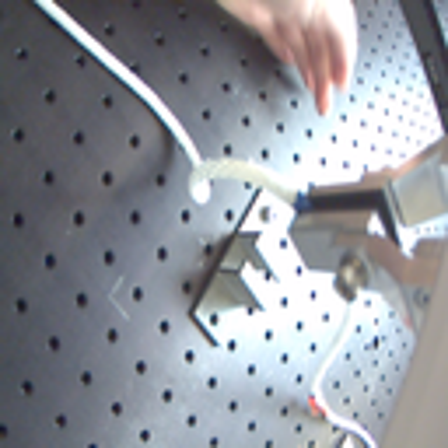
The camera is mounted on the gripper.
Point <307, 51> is 3.3 centimeters above the table.
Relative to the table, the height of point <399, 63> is 0.0 centimeters.
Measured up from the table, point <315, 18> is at 5.1 centimeters.
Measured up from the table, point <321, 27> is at 5.2 centimeters.
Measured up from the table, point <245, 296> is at 1.8 centimeters.
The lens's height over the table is 20.8 centimeters.
